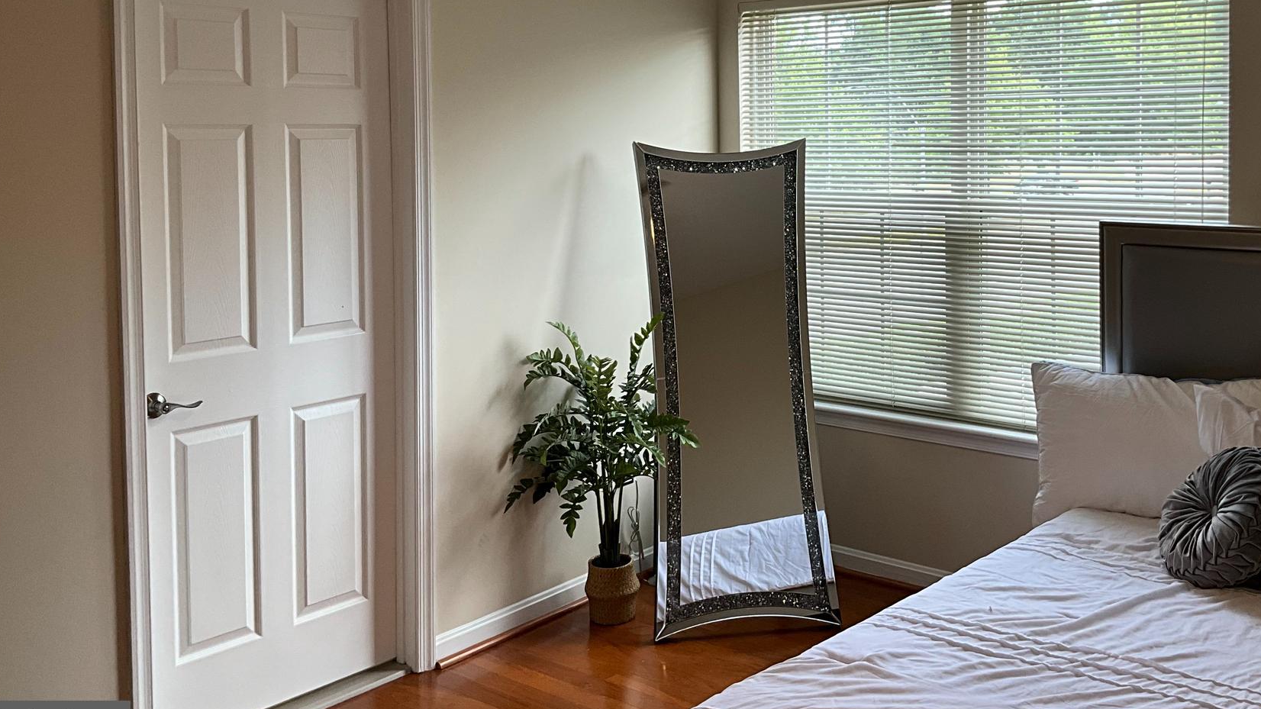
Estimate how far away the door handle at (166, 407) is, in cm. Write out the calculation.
Opposite edges: (146, 403), (202, 403)
Real size ≈ 14.4 cm
Apparent size = 202 - 146 = 56 px
Focal length ≈ 1310 px
Distance = focal length × real size / apparent size = 1310 × 14.4 / 56 = 336.9 cm
